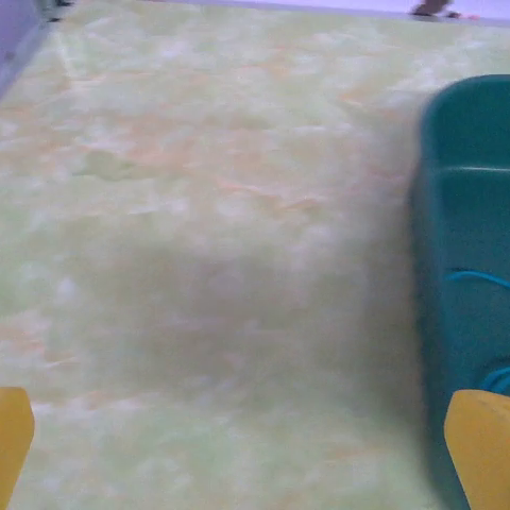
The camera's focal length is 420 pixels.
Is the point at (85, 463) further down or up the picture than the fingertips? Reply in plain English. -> The point at (85, 463) is further down in the picture.
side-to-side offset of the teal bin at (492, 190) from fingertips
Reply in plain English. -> Compared with the fingertips, the teal bin sits off to the side by 16.0 centimetres right.
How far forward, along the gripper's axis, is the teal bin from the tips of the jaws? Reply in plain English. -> Along the gripper's pointing direction, the teal bin lies ahead of the fingertips by 18.5 centimetres.
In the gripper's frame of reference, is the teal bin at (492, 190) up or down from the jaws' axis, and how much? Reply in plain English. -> The gripper's vertical error to the teal bin at (492, 190), expressed in its own frame, is 2.1 centimetres down.
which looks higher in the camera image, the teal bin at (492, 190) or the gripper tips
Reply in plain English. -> In the camera image, the teal bin at (492, 190) appears higher than the gripper tips.
